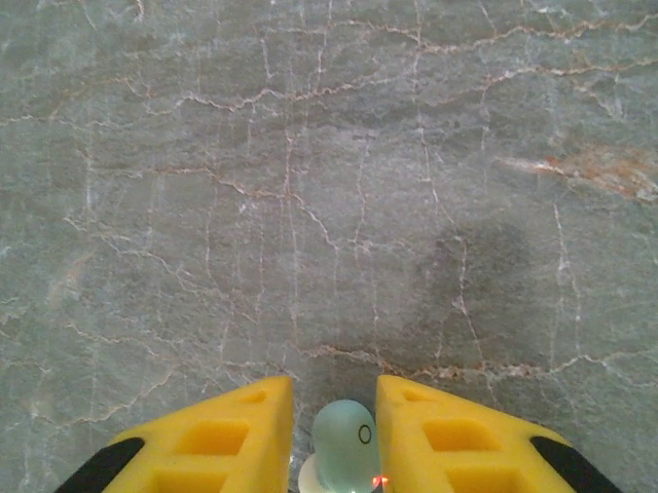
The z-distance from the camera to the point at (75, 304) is 135 millimetres.
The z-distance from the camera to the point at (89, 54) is 141 millimetres.
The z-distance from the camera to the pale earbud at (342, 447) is 93 millimetres.
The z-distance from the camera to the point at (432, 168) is 102 millimetres.
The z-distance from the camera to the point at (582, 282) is 90 millimetres.
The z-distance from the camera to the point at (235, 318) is 116 millimetres.
